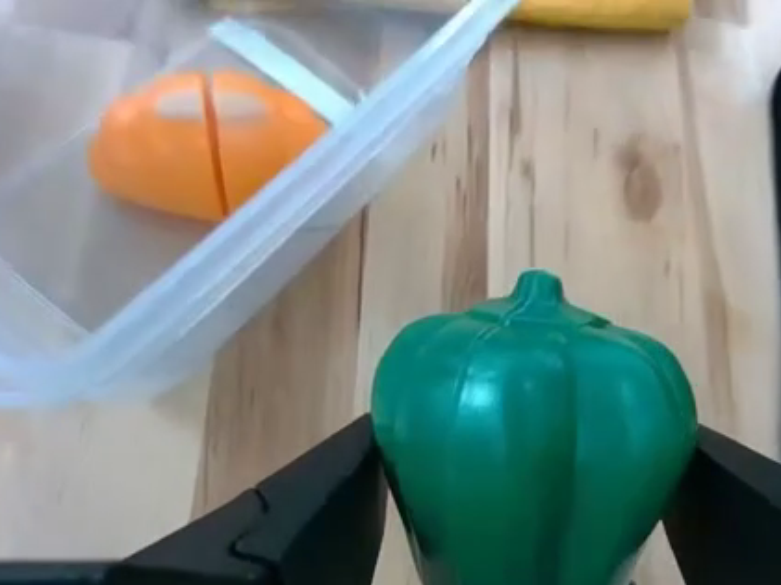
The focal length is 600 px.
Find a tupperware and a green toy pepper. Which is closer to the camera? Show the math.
Tupperware: pixel (67, 296), depth ≈ 18.4 cm
Green toy pepper: pixel (537, 405), depth ≈ 7.3 cm
Comparison: 7.3 < 18.4
Answer: green toy pepper
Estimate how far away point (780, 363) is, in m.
0.241
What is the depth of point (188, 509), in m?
0.176
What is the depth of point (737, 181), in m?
0.264
